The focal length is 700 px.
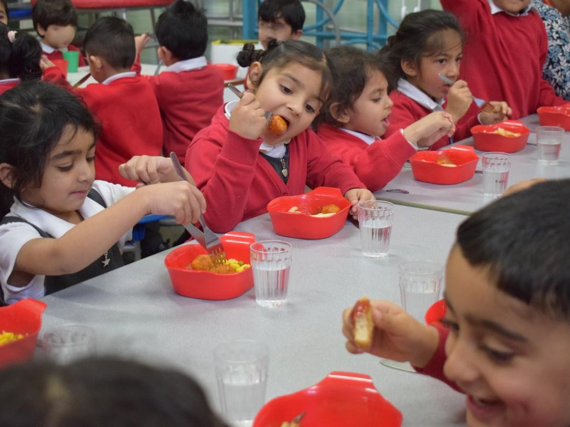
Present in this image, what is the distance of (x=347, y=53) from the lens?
242 centimetres

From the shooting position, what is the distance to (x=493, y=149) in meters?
2.63

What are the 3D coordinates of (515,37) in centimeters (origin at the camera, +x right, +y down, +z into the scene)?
(106, -81, 322)

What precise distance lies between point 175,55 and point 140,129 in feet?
2.24

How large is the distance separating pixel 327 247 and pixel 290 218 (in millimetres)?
118

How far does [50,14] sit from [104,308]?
374 cm

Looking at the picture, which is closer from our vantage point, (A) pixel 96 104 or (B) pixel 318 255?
(B) pixel 318 255

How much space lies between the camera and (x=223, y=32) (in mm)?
7894

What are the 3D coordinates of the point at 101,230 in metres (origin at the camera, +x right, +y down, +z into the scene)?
(-0.38, 0.03, 1.44)

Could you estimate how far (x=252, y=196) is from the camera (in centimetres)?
206

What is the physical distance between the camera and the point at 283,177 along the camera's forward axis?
2114 mm

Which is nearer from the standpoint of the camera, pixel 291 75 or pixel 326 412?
pixel 326 412

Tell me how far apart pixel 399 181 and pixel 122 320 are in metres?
1.27

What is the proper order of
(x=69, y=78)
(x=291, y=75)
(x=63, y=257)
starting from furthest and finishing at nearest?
(x=69, y=78)
(x=291, y=75)
(x=63, y=257)

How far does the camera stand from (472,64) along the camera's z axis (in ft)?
10.6

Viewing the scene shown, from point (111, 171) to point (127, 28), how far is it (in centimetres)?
93

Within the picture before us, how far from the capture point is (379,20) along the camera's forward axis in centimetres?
633

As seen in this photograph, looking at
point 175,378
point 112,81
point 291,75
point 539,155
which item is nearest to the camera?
point 175,378

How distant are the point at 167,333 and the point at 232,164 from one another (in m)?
0.64

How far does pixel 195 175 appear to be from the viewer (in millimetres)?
1923

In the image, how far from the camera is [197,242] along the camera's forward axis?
1568 mm

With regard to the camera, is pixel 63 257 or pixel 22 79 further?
pixel 22 79

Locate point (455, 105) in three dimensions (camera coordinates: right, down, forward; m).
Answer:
(0.64, -0.41, 2.63)
